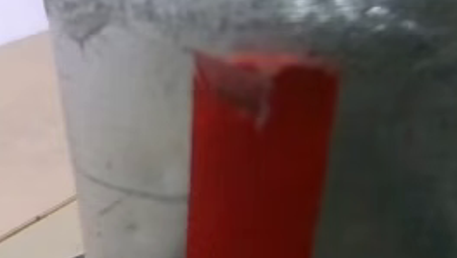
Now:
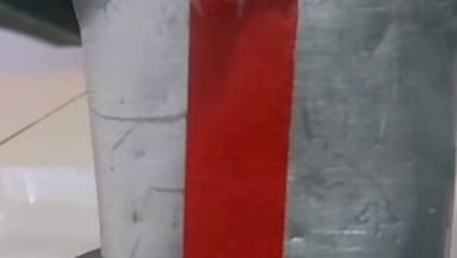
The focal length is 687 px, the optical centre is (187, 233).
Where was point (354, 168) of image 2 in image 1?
moved
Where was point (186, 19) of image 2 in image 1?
moved
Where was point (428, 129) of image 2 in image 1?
moved
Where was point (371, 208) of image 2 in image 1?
moved
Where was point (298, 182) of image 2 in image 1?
moved
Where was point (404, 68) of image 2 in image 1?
moved
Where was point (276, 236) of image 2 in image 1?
moved
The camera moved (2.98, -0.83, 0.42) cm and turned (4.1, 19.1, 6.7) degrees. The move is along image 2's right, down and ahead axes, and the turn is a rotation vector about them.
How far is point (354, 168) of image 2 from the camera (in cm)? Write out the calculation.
Same point in image 1: it moved, so can't triangulate
Depth by eye ≈ 6.3 cm
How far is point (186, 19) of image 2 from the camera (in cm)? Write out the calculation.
Same point in image 1: it moved, so can't triangulate
Depth by eye ≈ 6.2 cm
